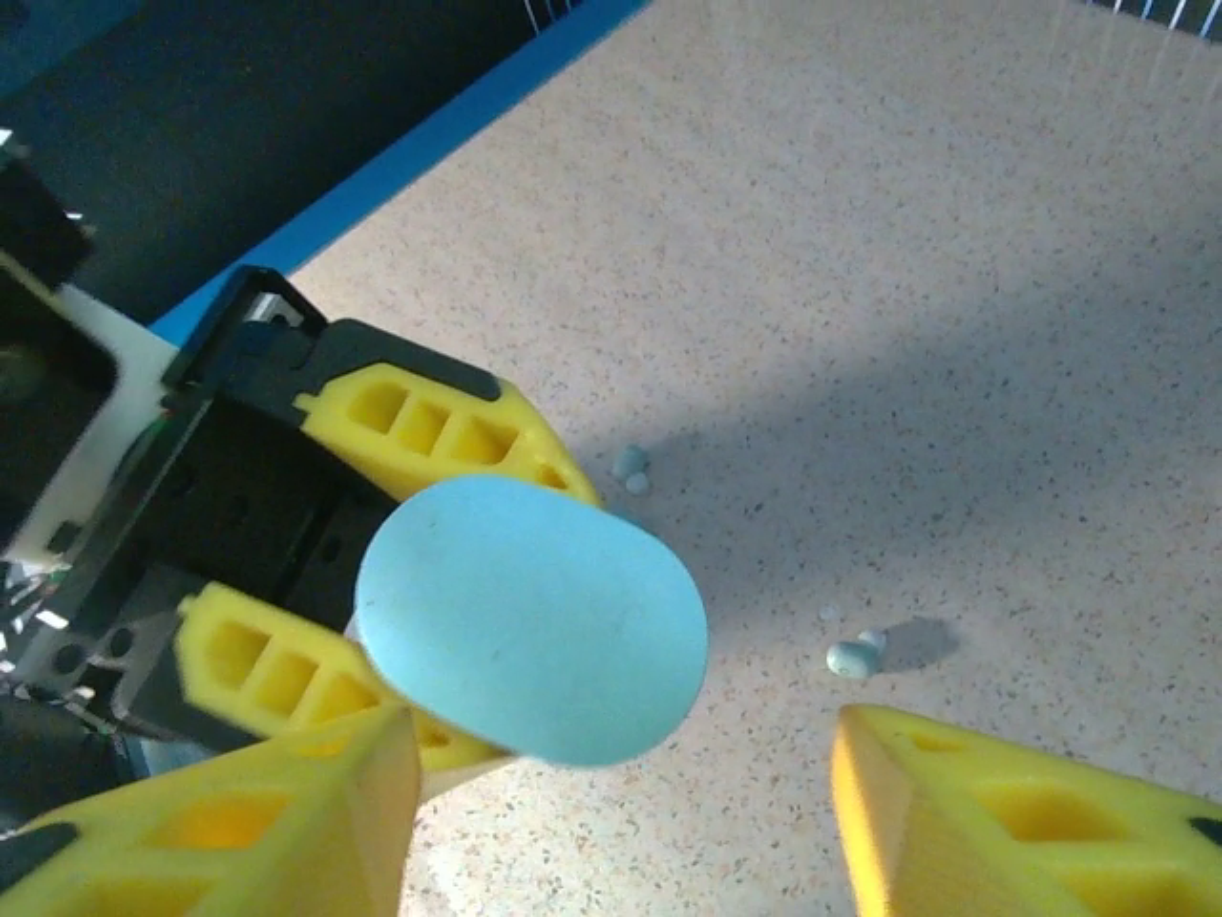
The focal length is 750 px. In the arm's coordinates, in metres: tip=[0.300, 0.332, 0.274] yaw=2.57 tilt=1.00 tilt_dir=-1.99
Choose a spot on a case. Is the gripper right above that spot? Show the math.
Case: pixel (529, 623)
Where the gripper would land: (660, 770)
Error right in the image ≈ -0.019 m
Error up in the image ≈ 0.021 m
Image right, in the arm's axes = (cos(yaw), sin(yaw)) = (cos(2.57), sin(2.57)) = (-0.841, 0.541)
Image up, in the arm's axes = (-sin(yaw), cos(yaw)) = (-0.541, -0.841)
Move = error right × image right + error up × image up = -0.019 × (-0.841, 0.541) + 0.021 × (-0.541, -0.841) = (0.005, -0.028) m
Target = tip + move = (0.300, 0.332) + (0.005, -0.028) = (0.305, 0.304) m
Distance to move = √(0.005² + (-0.028)²) = 0.028 m
Lined up (within 0.02 m)? 0.028 ≥ 0.02, so no
